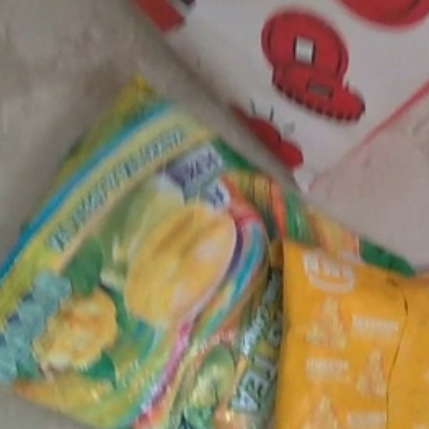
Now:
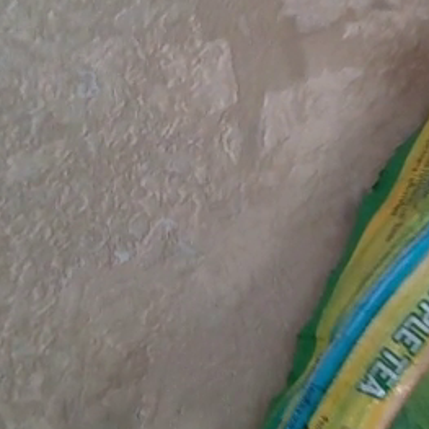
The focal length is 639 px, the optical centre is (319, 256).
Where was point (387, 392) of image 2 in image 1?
[63, 247]
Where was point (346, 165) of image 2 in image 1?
[57, 140]
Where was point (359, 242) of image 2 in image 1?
[57, 177]
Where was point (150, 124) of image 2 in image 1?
out of view
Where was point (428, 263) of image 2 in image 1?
[87, 180]
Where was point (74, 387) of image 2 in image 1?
out of view
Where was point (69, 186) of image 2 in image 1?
out of view
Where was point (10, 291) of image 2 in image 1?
out of view
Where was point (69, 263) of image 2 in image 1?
out of view
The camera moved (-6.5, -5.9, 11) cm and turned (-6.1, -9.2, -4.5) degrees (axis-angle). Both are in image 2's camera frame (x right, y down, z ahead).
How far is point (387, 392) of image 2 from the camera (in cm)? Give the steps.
Same point in image 1: (63, 247)
Lens distortion: small
Without the rotation = (63, 247) rotated by (6.1, 9.2, 4.5) degrees = (178, 165)
Shift in y = 165 − 392 = -227 px
Pixels from centre = 165 − 256 = -91 px
Depth = (focal length × move down − pixels from centre × move ahead) / shift = (639 × (-5.9) − (-91) × 11) / (-227) = (-3770.1 − (-1001)) / (-227) = -2769.1 / (-227) = 12.2 cm
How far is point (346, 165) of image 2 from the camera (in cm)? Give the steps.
Same point in image 1: (57, 140)
Lens distortion: small
Without the rotation = (57, 140) rotated by (6.1, 9.2, 4.5) degrees = (177, 60)
Shift in x = 177 − 346 = -169 px
Pixels from centre = 177 − 319 = -142 px
Depth = (focal length × move right − pixels from centre × move ahead) / shift = (639 × (-6.5) − (-142) × 11) / (-169) = (-4153.5 − (-1562)) / (-169) = -2591.5 / (-169) = 15.3 cm
